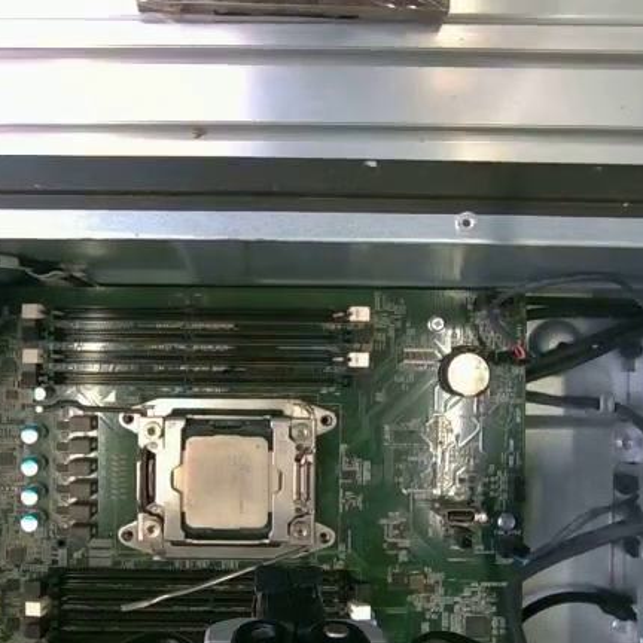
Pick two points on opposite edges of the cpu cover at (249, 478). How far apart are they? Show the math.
True size: about 8.4 cm
Edges: (138, 477), (318, 479)
Size in the image = sqrt((318 - 138)^2 + (479 - 477)^2) = 180 px
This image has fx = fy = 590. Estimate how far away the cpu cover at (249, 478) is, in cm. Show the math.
Depth = focal length * true size / size in the image = 590 * 8.4 / 180 = 27.5 cm
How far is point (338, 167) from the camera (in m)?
0.131
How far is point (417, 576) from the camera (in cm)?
28.0
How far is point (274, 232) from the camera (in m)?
0.133
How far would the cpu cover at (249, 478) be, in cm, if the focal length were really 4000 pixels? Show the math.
Depth = focal length * true size / size in the image = 4000 * 8.4 / 180 = 186.7 cm
